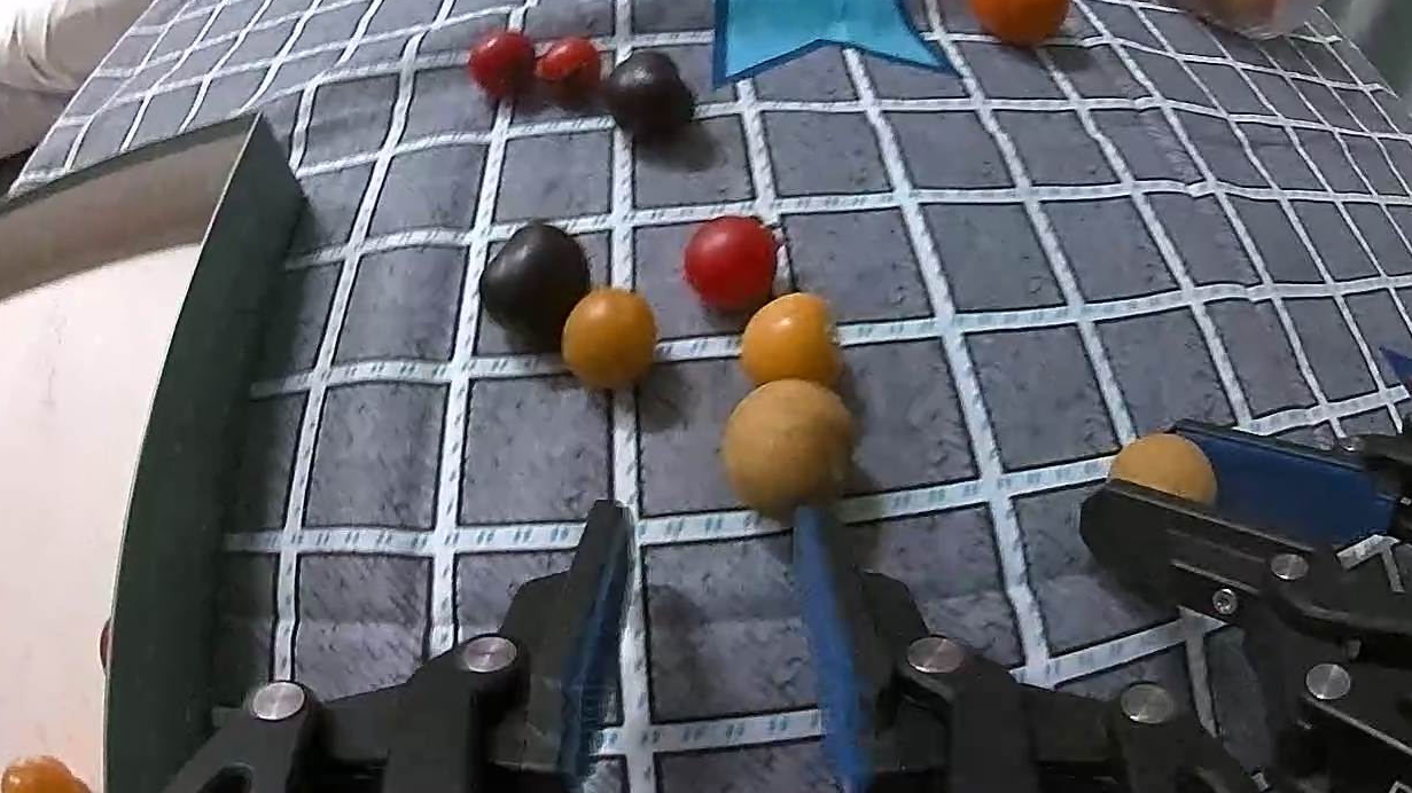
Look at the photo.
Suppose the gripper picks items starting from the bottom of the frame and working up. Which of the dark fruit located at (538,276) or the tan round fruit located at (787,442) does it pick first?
the tan round fruit

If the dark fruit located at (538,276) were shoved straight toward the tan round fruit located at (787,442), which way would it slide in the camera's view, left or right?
right

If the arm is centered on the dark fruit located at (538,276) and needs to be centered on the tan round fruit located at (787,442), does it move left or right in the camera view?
right

